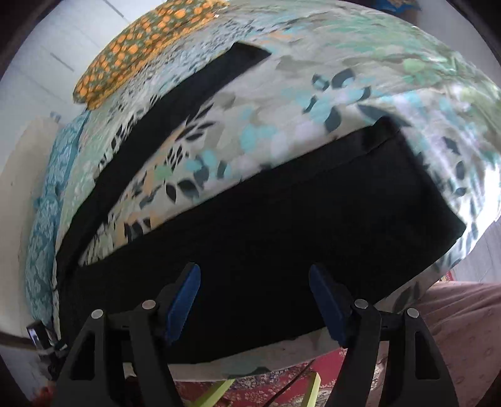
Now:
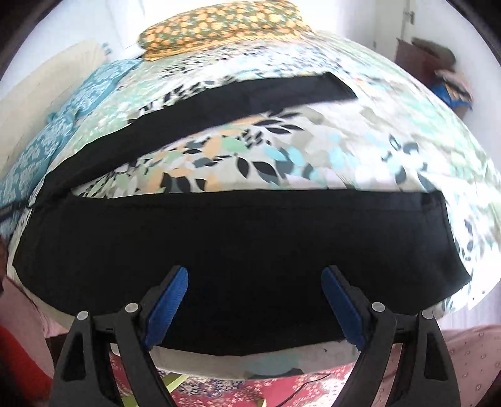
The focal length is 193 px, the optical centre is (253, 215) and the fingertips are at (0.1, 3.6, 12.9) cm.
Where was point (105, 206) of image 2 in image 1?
[103, 265]
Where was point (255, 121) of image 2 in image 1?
[176, 136]
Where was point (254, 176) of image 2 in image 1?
[180, 198]
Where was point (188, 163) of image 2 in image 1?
[136, 207]
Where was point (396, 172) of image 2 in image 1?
[325, 119]
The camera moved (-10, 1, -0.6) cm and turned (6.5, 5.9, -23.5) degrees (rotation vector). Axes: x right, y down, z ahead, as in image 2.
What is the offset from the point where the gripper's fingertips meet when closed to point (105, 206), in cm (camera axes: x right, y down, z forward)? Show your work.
Same point in image 1: (103, 265)
Lens distortion: too large to triangulate
Depth ≈ 21.7 cm
Right of the camera ≈ -21.2 cm
Down from the camera ≈ -1.3 cm
From the fingertips = (right, down, depth) - fingertips = (-21.2, -1.3, 21.7) - (0.1, 3.6, 12.9) = (-21.3, -4.9, 8.8) cm
Would the fingertips close on that exact spot? no
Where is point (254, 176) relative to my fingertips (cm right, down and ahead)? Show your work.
Same point in image 1: (180, 198)
Lens distortion: small
With the camera's turn undone = (180, 198) rotated by (-6.5, -5.9, 23.5) degrees = (167, 186)
Disparity in x = 167 - 254 = -87 px
Pixels from centre = 167 - 253 = -86 px
Depth = (focal length · move right - pixels from centre · move ahead) / disparity = (193 · (-10) - (-86) · (-0.6)) / (-87) = (-1930 - 51.6) / (-87) = -1981.6 / (-87) = 22.8 cm
Right of the camera = (x - centre x) · depth / focal length = (254 - 253) · 22.8 / 193 = 0.1 cm
Down from the camera = (y - centre y) · depth / focal length = (176 - 215) · 22.8 / 193 = -4.6 cm
From the fingertips = (right, down, depth) - fingertips = (0.1, -4.6, 22.8) - (0.1, 3.6, 12.9) = (0.0, -8.2, 9.9) cm
Would the fingertips close on that exact spot? no
